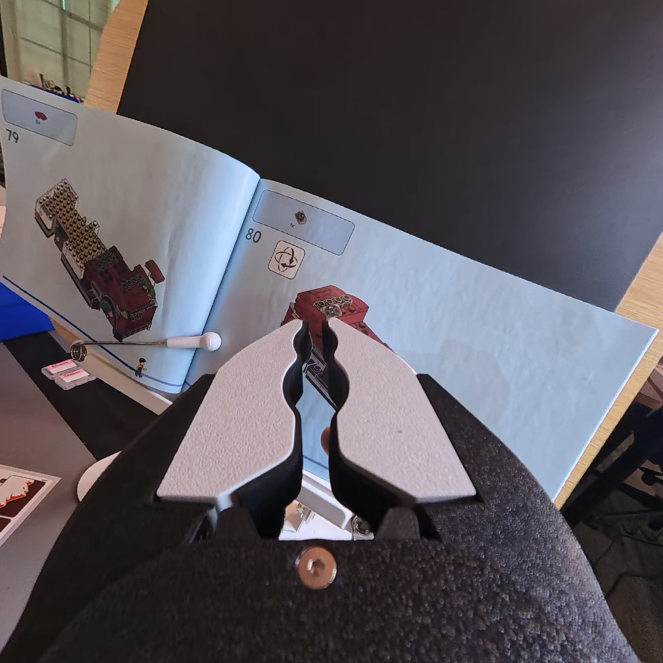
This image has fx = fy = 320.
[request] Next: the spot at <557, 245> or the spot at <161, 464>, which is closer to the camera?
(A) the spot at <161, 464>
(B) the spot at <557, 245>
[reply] A
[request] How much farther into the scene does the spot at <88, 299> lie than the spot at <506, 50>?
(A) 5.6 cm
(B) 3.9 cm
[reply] B
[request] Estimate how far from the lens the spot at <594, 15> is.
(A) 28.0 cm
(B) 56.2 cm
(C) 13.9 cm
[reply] C
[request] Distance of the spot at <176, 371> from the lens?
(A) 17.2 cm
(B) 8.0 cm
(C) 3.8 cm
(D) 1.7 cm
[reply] A
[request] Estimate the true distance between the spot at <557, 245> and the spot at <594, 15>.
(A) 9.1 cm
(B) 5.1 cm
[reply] A
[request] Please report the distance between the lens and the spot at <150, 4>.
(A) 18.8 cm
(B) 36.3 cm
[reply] A
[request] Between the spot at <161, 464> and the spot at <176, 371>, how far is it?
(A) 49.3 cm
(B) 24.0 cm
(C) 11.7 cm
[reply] C
